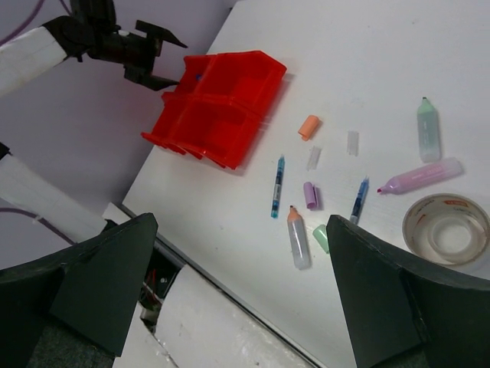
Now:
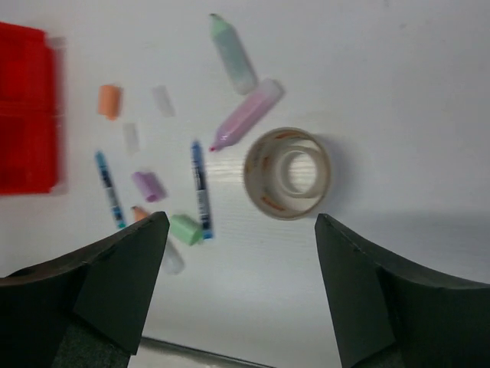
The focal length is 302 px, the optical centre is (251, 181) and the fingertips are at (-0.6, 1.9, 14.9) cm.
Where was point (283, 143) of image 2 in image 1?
[447, 210]
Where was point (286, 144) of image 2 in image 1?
[450, 211]
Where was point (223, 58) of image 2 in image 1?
[420, 130]
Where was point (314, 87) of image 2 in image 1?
out of view
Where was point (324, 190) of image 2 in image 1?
[468, 261]
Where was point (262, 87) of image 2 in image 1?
[445, 162]
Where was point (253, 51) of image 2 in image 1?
[448, 134]
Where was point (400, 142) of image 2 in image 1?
out of view
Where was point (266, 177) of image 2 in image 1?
[419, 227]
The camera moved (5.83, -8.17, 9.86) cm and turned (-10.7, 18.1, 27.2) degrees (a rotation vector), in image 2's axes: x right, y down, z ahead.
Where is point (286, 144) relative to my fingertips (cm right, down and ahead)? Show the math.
Match in image 1: (450, 211)
Lens distortion: small
With the camera's turn undone = (450, 211) rotated by (10.7, -18.1, -27.2) degrees = (320, 93)
Parallax in y = 93 - 144 = -51 px
Pixels from centre = 93 - 181 = -88 px
Depth = (focal length * move down - pixels from centre * move ahead) / parallax = (302 * (-8.17) - (-88) * 9.86) / (-51) = (-2467.34 - (-867.68)) / (-51) = -1599.66 / (-51) = 31.4 cm
Right of the camera = (x - centre x) * depth / focal length = (286 - 251) * 31.4 / 302 = 3.6 cm
Down from the camera = (y - centre y) * depth / focal length = (144 - 181) * 31.4 / 302 = -3.8 cm
From the fingertips = (right, down, depth) - fingertips = (3.6, -3.8, 31.4) - (-0.6, 1.9, 14.9) = (4.2, -5.7, 16.5) cm
If I closed now, would that point be between the fingertips? no
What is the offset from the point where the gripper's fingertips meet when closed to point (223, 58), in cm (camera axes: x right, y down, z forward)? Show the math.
Match in image 1: (420, 130)
Lens distortion: small
With the camera's turn undone = (420, 130) rotated by (10.7, -18.1, -27.2) degrees = (269, 30)
Parallax in x = 269 - 223 = 46 px
Pixels from centre = 269 - 251 = 18 px
Depth = (focal length * move right - pixels from centre * move ahead) / parallax = (302 * 5.83 - 18 * 9.86) / 46 = (1760.66 - 177.48) / 46 = 1583.18 / 46 = 34.4 cm
Right of the camera = (x - centre x) * depth / focal length = (223 - 251) * 34.4 / 302 = -3.2 cm
Down from the camera = (y - centre y) * depth / focal length = (58 - 181) * 34.4 / 302 = -14.0 cm
From the fingertips = (right, down, depth) - fingertips = (-3.2, -14.0, 34.4) - (-0.6, 1.9, 14.9) = (-2.6, -15.9, 19.5) cm
If I closed now, would that point be between the fingertips? no
